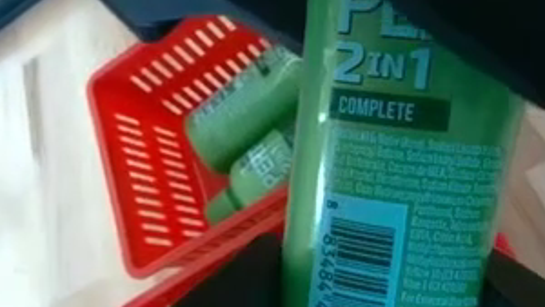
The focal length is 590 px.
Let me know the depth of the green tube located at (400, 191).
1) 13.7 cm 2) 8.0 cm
2

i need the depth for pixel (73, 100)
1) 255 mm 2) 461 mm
2

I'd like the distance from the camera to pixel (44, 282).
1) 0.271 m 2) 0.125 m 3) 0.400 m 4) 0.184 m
3

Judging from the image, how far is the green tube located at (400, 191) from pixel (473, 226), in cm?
1.2 cm.

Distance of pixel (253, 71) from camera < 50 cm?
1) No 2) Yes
2

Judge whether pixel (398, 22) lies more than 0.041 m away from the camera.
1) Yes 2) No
1

